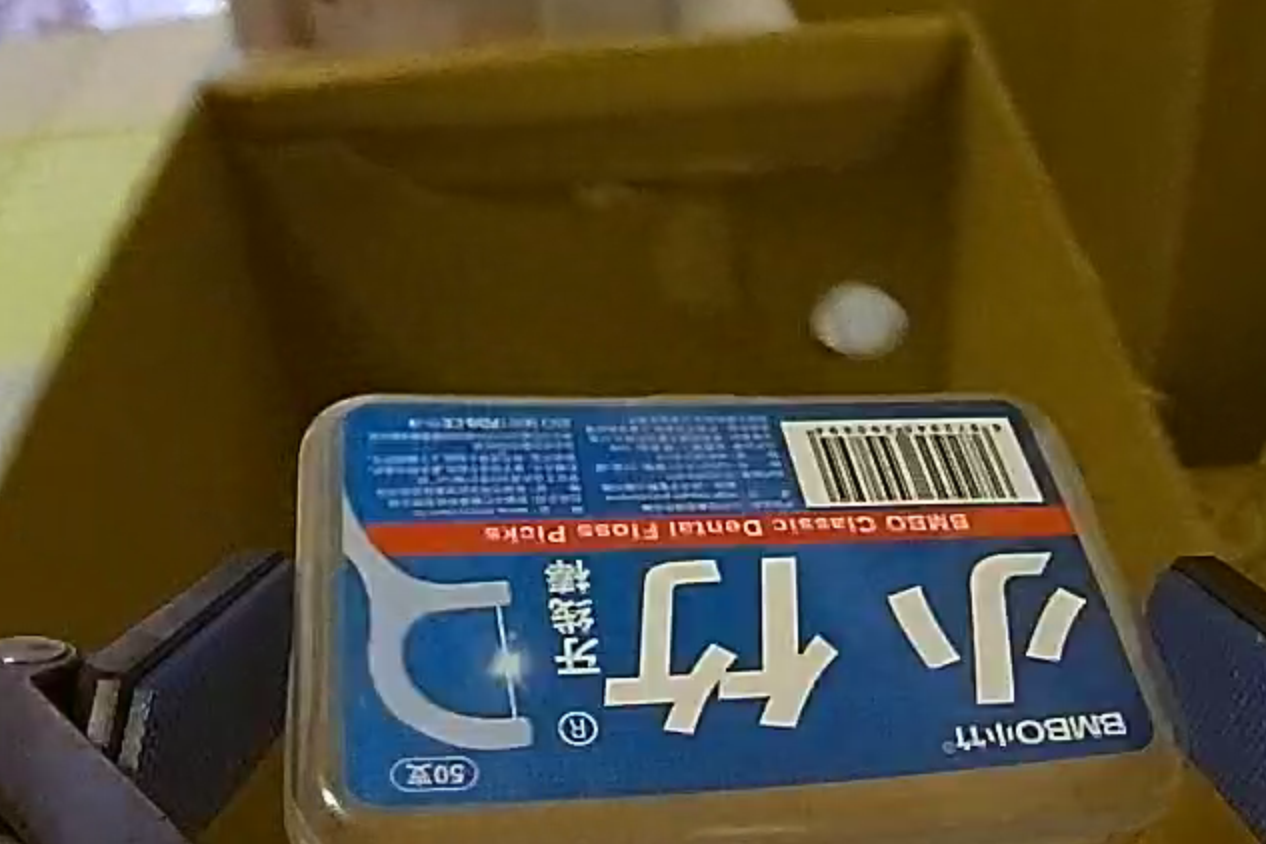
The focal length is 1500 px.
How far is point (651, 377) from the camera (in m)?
0.445
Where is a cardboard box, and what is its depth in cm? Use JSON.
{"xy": [629, 217], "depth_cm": 41.2}
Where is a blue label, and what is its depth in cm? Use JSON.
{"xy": [573, 597], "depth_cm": 11.1}
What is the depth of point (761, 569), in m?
0.115
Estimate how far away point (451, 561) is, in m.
0.112
